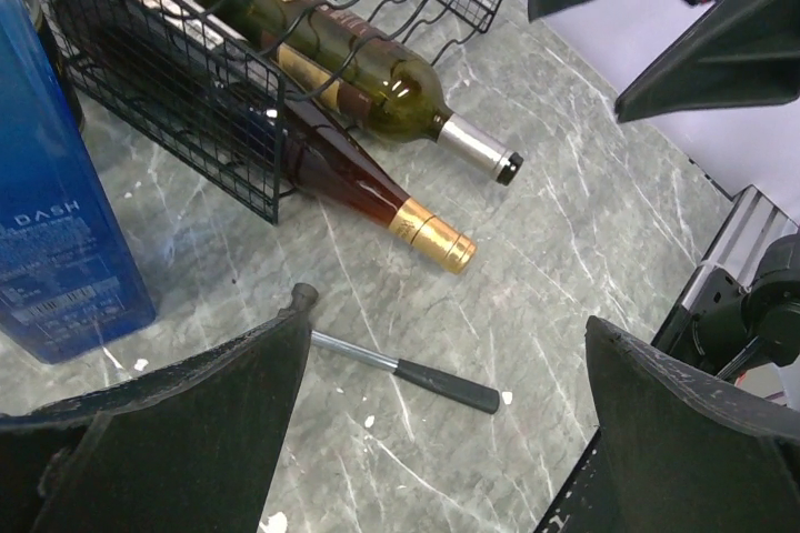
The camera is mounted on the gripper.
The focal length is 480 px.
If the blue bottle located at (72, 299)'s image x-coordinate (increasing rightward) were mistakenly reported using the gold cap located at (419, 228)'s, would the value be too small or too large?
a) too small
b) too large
b)

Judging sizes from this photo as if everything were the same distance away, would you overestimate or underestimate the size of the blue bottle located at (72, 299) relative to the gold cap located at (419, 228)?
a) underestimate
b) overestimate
b)

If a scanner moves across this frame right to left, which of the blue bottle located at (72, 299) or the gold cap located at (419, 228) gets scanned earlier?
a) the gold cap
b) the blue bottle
a)

